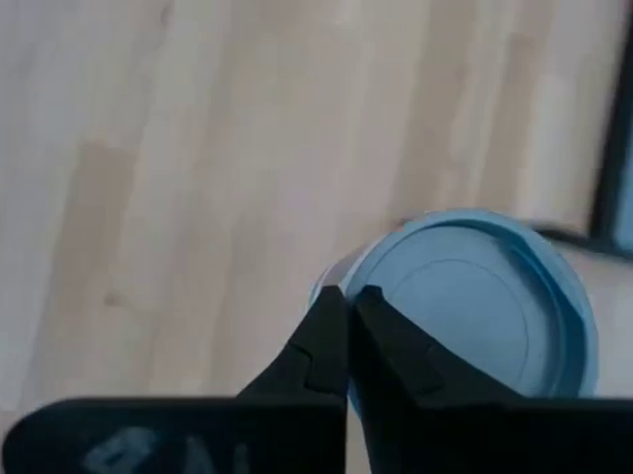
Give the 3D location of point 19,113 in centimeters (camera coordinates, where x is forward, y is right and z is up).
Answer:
(32.4, -23.6, 9.8)

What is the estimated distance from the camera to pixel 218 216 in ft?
1.222

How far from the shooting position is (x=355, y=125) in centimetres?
40.8

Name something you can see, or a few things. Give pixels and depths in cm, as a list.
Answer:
- grey-blue lid (471, 306): 11.9 cm

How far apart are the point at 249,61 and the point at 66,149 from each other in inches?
6.78

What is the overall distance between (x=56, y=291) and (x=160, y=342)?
9.4cm

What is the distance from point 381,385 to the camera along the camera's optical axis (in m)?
0.070

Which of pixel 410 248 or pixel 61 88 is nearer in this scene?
pixel 410 248

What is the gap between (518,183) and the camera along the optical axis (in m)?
0.465

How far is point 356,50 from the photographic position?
0.406m

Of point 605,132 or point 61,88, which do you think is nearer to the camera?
point 61,88

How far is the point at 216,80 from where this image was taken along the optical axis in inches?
14.51

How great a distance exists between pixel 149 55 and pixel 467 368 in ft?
1.221

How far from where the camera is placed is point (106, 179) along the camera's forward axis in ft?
1.128

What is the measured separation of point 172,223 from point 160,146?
0.216 feet

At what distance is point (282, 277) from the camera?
1.284ft

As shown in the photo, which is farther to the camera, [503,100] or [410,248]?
[503,100]

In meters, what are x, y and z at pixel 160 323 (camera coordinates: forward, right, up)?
(0.360, -0.135, -0.074)
